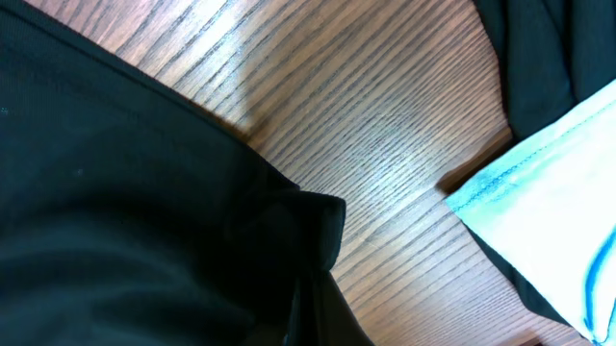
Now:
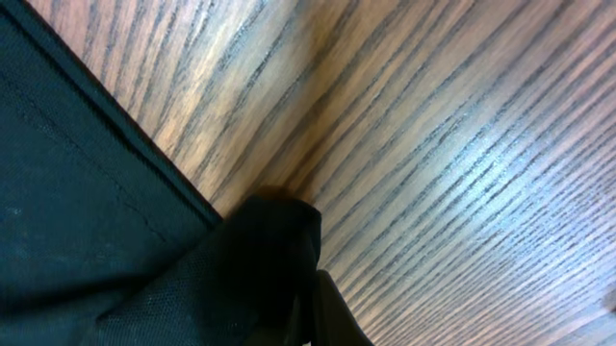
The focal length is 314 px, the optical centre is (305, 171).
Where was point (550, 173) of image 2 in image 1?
[410, 74]
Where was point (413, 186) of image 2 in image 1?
[328, 68]
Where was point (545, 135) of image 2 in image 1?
[410, 45]
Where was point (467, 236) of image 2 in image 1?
[358, 114]
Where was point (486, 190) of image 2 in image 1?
[373, 80]
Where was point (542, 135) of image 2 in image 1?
[408, 45]
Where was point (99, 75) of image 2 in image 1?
out of view
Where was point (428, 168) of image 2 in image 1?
[340, 55]
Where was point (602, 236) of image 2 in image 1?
[434, 126]
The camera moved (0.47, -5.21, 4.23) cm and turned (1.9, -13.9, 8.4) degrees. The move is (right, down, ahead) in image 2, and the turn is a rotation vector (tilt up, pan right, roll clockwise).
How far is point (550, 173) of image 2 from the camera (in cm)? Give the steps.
In image 1: (410, 74)
Lens distortion: small
Corrected for the turn = (410, 74) rotated by (-1.9, 13.9, -8.4) degrees = (485, 53)
Parallax in y = 53 − 173 = -120 px
Pixels from centre = 53 − 171 = -118 px
Depth = (focal length × move down − pixels from centre × move ahead) ÷ parallax = (314 × (-5.21) − (-118) × 4.23) ÷ (-120) = (-1635.94 − (-499.14)) ÷ (-120) = -1136.8 ÷ (-120) = 9.5 cm
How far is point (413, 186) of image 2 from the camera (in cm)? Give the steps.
In image 1: (328, 68)
Lens distortion: small
Corrected for the turn = (328, 68) rotated by (-1.9, 13.9, -8.4) degrees = (391, 67)
Parallax in y = 67 − 186 = -119 px
Pixels from centre = 67 − 171 = -104 px
Depth = (focal length × move down − pixels from centre × move ahead) ÷ parallax = (314 × (-5.21) − (-104) × 4.23) ÷ (-119) = (-1635.94 − (-439.92)) ÷ (-119) = -1196.02 ÷ (-119) = 10.1 cm
